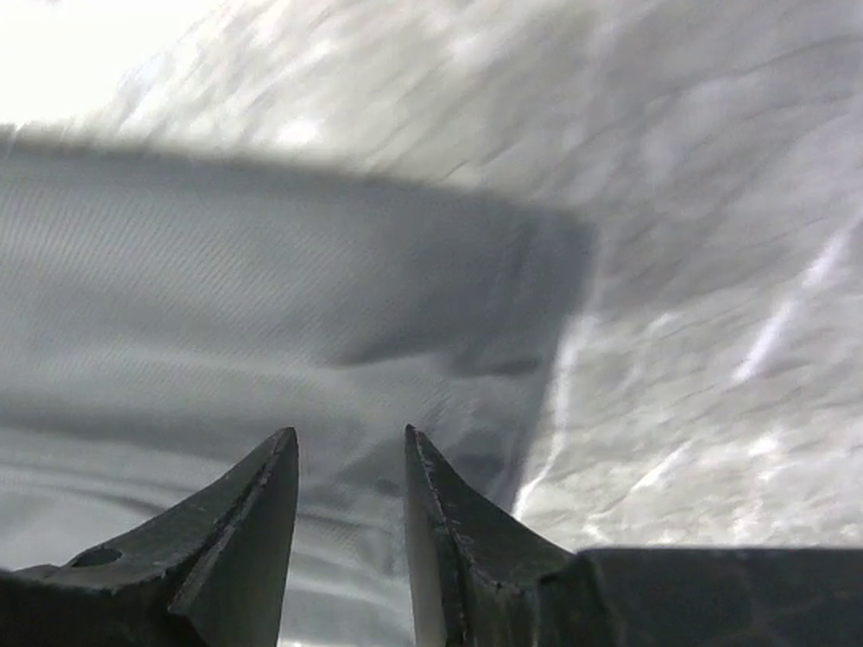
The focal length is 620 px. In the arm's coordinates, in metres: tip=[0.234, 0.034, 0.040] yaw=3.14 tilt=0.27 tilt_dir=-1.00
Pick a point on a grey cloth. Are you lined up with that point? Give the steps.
Grey cloth: pixel (84, 328)
Going straight down, the gripper lands at: (368, 370)
Gap right in the picture ~ -0.083 m
Gap up in the picture ~ 0.007 m
Picture right, in the arm's axes = (cos(yaw), sin(yaw)) = (cos(3.14), sin(3.14)) = (-1.000, 0.002)
Picture up, in the arm's axes = (-sin(yaw), cos(yaw)) = (-0.002, -1.000)
Move = gap right * picture right + gap up * picture up = -0.083 * (-1.000, 0.002) + 0.007 * (-0.002, -1.000) = (0.083, -0.007) m
Target = tip + move = (0.234, 0.034) + (0.083, -0.007) = (0.317, 0.027) m
Length of the move = sqrt(0.083**2 + (-0.007)**2) = 0.083 m
Lined up (within 0.02 m)? 0.083 >= 0.02, so no
